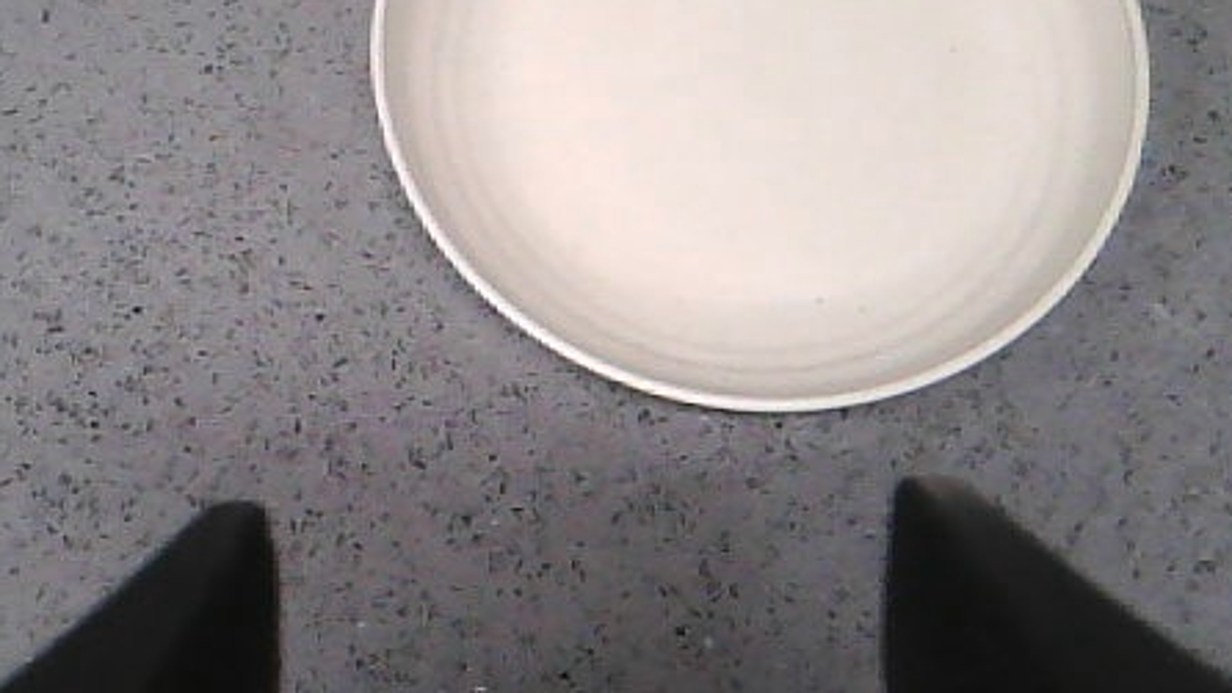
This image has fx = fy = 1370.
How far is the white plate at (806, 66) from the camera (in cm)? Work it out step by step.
True span: about 19.3 cm
Endpoints: (374, 66), (1144, 66)
Span in pixels = 1144 - 374 = 770 px
Distance = focal length * true span / span in pixels = 1370 * 19.3 / 770 = 34.3 cm
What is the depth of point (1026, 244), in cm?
34.0
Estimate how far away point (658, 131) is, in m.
0.360
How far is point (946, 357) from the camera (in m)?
0.323
